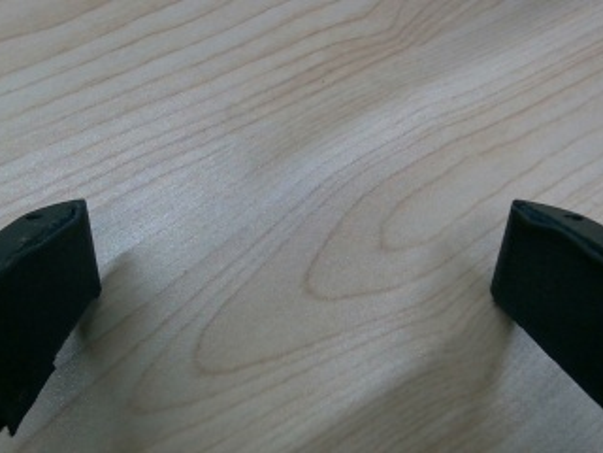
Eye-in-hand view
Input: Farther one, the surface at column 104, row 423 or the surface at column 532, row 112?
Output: surface at column 532, row 112
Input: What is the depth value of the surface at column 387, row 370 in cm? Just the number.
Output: 10.5
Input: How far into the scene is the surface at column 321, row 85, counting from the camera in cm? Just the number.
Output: 13.4
